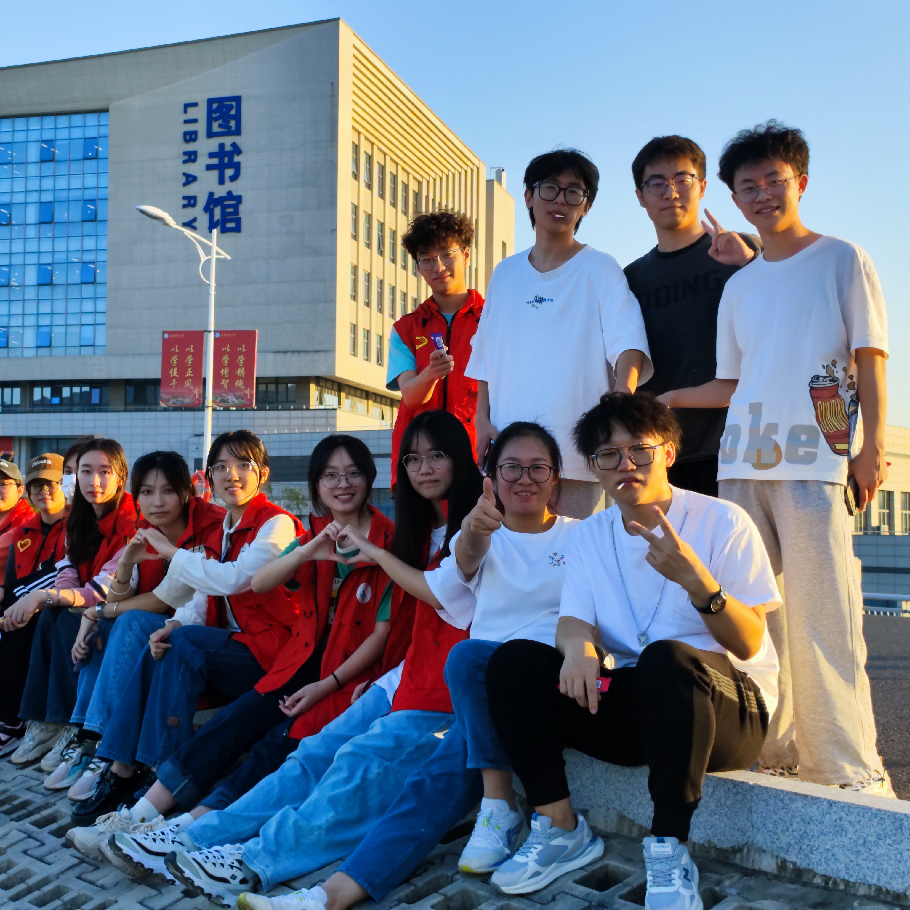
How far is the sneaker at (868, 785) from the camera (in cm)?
197.9
